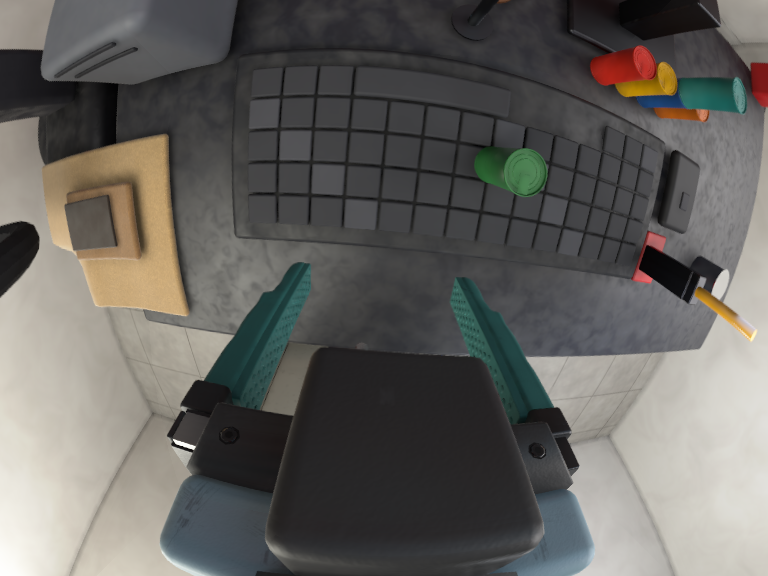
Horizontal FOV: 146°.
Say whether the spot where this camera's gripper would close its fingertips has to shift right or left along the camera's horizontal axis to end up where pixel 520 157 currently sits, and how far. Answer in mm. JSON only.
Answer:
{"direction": "right", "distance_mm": 157}

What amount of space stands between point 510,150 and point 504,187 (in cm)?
4.7

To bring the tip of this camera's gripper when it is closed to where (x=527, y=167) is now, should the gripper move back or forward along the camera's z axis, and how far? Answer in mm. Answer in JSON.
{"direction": "forward", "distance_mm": 132}

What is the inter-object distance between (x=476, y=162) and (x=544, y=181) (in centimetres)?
12.3

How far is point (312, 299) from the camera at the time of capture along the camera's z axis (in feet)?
1.803

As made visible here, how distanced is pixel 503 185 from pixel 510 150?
4.4cm

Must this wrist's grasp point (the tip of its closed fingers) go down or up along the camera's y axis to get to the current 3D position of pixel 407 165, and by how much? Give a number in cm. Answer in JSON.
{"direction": "up", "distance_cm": 17.7}

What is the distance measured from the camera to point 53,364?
0.997 m

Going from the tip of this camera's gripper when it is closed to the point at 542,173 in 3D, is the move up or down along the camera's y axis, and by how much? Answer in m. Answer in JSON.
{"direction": "up", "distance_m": 0.132}

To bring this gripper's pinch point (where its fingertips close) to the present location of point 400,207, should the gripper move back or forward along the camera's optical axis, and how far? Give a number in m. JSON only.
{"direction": "forward", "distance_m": 0.276}

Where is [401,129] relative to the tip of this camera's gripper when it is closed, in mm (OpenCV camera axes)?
(26, -226, 223)

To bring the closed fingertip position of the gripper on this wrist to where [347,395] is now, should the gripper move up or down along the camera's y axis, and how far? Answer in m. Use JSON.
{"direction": "down", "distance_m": 0.018}

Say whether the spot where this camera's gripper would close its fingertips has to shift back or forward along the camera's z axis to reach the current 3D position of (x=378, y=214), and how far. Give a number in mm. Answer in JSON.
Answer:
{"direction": "forward", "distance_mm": 289}

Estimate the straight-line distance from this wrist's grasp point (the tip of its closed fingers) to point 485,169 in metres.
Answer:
0.285

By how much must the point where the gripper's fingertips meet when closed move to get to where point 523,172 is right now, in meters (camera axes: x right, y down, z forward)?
(0.162, -0.131, 0.135)

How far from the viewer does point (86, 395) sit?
126.6cm

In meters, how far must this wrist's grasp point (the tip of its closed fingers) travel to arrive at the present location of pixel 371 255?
0.347

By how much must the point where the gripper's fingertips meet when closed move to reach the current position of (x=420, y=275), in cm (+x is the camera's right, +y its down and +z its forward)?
(6.5, -1.9, 36.0)

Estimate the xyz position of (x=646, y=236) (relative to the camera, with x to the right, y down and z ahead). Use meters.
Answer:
(0.569, -0.112, 0.469)

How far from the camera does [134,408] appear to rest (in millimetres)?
1798
